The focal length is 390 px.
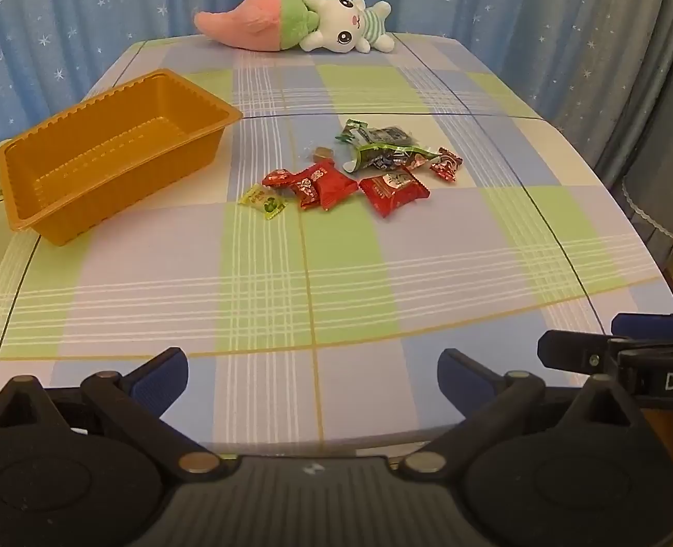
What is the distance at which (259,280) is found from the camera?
1.107ft

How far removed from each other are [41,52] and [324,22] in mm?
755

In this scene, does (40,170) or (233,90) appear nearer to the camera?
(40,170)

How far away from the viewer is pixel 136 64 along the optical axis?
0.619 meters

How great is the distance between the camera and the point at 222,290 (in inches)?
12.86

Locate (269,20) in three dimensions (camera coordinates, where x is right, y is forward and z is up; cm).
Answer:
(-11.2, 56.9, 44.2)

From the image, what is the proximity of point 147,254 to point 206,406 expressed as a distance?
16.6 cm

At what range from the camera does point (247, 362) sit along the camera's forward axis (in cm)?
28.9

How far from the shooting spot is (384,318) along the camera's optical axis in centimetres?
32.5

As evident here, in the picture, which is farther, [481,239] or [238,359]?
[481,239]

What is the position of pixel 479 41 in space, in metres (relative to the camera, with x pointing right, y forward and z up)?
(0.431, 0.934, 0.670)

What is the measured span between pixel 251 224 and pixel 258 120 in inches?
7.96

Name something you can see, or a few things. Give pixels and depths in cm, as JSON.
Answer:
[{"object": "orange tray", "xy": [115, 152], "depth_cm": 43.6}, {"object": "plush toy", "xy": [292, 26], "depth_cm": 59.2}, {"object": "table", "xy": [503, 251], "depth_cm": 38.3}, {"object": "snacks", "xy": [332, 184], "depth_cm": 39.2}, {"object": "red twisted candy", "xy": [446, 163], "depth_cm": 43.9}, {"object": "small yellow-green candy", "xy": [265, 199], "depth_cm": 38.3}]

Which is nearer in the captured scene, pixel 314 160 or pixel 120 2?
pixel 314 160

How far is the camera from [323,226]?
1.254 ft

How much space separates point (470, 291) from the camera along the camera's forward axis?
348 millimetres

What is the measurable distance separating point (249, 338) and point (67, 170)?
1.171ft

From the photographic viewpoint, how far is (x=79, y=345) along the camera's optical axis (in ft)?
0.908
